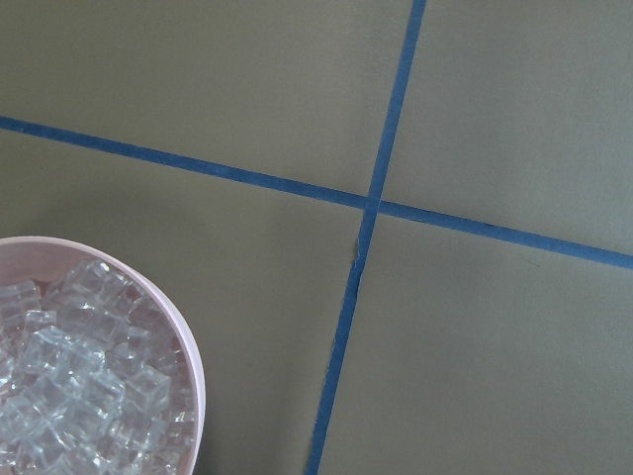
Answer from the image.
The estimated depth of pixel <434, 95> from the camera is 35.8 centimeters.
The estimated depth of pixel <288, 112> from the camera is 36.2 centimeters.
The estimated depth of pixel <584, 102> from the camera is 35.2 centimeters.
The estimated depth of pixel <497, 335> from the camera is 34.0 centimeters.
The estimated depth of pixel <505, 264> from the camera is 34.4 centimeters.
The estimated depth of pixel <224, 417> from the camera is 34.4 centimeters.
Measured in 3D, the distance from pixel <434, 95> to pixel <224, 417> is 29.5 centimeters.
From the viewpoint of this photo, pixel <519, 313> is 34.1 centimeters away.
